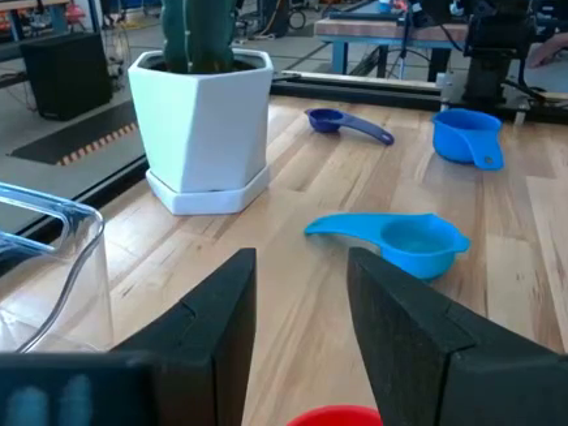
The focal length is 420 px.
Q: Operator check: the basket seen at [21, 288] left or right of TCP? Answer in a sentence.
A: To grasp the basket seen at [21, 288], the jaws have to slide left.
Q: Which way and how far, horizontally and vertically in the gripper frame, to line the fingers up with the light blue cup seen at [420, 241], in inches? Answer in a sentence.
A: The in-plane displacement from the gripper axis to the light blue cup seen at [420, 241] amounts to 4.6 in to the right and 4.0 in down.
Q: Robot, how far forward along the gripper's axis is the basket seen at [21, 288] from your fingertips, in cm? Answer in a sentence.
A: Looking down the gripper's axis, the fingertips are behind the basket seen at [21, 288] by 18.7 cm.
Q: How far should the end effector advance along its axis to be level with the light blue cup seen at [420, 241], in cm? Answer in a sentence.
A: The gripper's remaining advance to be level with the light blue cup seen at [420, 241] is 22.4 cm.
